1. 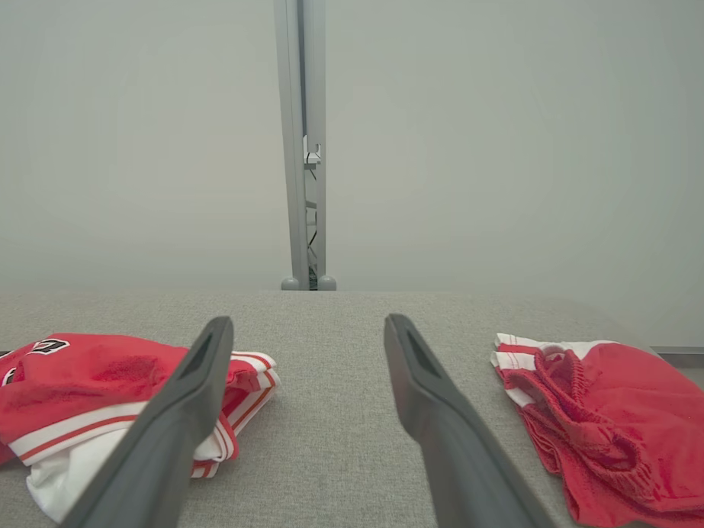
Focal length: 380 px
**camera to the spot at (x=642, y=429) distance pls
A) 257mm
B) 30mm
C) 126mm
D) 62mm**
A) 257mm

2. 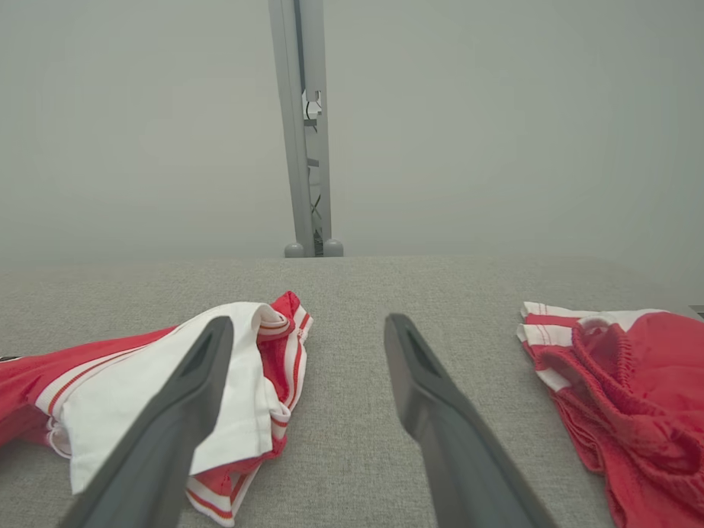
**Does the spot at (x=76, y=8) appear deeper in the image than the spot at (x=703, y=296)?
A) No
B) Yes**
A) No

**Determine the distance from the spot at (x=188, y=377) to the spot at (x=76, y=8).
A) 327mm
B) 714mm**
B) 714mm

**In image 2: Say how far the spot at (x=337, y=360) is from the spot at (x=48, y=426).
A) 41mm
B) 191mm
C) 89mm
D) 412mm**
B) 191mm

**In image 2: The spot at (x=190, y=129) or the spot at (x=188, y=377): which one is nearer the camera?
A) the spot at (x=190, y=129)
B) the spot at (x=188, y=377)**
B) the spot at (x=188, y=377)

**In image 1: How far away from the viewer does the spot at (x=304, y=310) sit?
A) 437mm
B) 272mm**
A) 437mm

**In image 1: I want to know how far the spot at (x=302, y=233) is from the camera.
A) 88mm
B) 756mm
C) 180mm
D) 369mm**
B) 756mm

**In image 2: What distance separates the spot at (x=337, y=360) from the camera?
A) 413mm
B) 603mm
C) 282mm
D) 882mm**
C) 282mm

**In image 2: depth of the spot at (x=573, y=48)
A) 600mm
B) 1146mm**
A) 600mm

